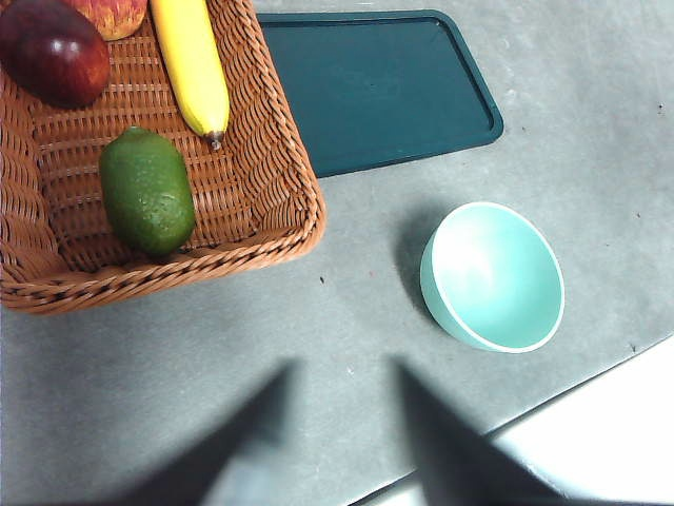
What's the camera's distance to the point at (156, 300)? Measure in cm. Its depth is about 31.9 centimeters.
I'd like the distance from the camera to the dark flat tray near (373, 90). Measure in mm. It's roughly 452 millimeters from the lens.
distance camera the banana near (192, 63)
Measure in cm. It's 34.2 centimeters away.
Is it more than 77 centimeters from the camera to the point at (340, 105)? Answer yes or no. no
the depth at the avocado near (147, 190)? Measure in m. 0.284 meters.
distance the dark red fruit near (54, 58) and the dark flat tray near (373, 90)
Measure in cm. Roughly 26.2 centimeters in a straight line.
